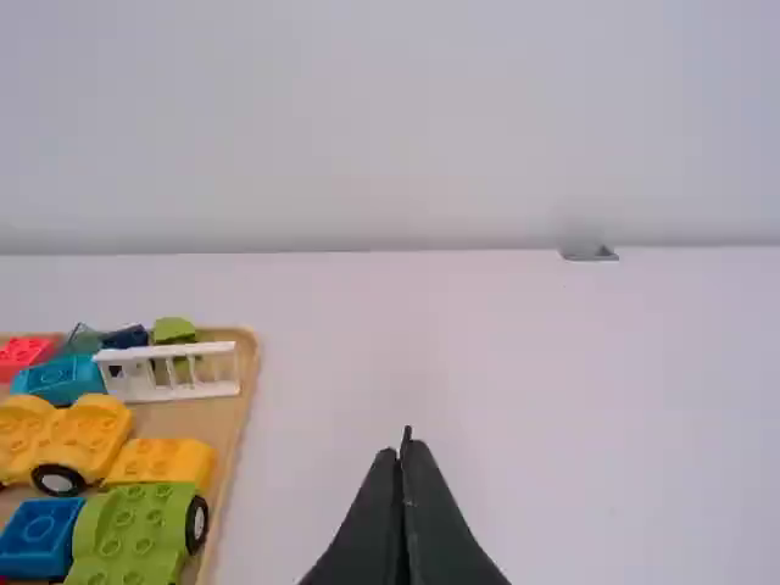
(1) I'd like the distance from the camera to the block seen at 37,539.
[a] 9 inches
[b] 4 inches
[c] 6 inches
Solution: [a]
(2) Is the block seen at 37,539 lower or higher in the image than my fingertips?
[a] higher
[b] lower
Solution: [b]
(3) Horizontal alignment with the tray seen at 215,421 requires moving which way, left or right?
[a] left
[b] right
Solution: [a]
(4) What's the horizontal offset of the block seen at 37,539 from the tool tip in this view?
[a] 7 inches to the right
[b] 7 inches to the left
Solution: [b]
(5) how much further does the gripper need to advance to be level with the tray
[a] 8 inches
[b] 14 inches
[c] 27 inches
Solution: [a]
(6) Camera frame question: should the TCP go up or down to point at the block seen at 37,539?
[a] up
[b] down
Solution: [b]
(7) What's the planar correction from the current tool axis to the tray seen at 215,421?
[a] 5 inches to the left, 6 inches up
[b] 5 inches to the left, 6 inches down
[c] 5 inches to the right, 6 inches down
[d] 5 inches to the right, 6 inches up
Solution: [b]
